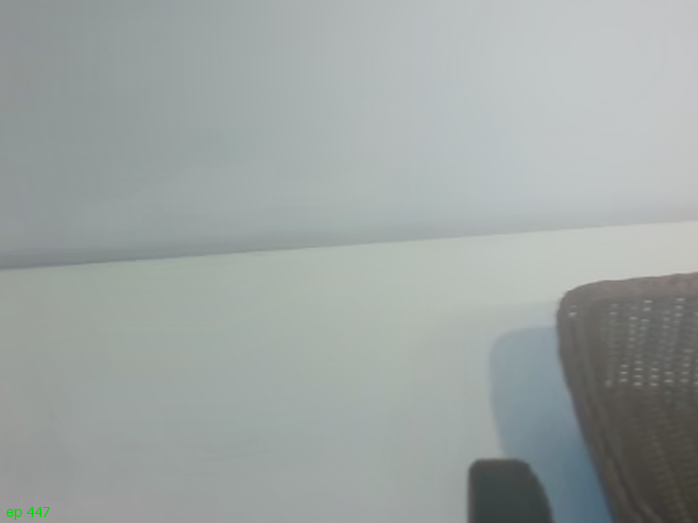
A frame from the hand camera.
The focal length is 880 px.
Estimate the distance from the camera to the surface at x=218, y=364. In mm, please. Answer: around 669 millimetres
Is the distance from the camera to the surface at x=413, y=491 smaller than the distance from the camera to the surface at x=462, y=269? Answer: yes
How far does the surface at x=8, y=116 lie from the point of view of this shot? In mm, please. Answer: around 695 millimetres
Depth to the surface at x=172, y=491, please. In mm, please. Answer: around 578 millimetres
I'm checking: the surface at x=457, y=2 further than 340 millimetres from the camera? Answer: yes
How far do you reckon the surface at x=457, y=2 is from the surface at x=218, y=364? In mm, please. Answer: around 334 millimetres
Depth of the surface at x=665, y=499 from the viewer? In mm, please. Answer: around 583 millimetres
